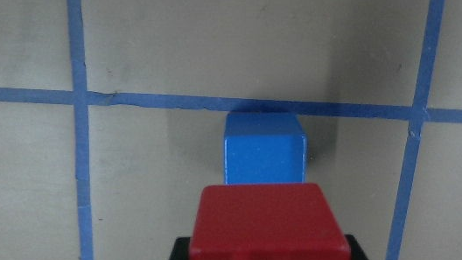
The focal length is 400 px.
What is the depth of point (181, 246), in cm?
14.4
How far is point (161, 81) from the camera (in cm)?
27.8
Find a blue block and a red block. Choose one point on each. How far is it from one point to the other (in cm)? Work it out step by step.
Blue block: at (263, 142), depth ≈ 23.8 cm
Red block: at (269, 250), depth ≈ 12.3 cm
Offset in the image plane ≈ 2.4 cm
Depth offset = 23.8 - 12.3 = 11.5 cm
Straight-line distance = √(offset in the image plane² + depth offset²) = √(2.4² + 11.5²) = 11.7 cm
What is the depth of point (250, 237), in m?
0.127
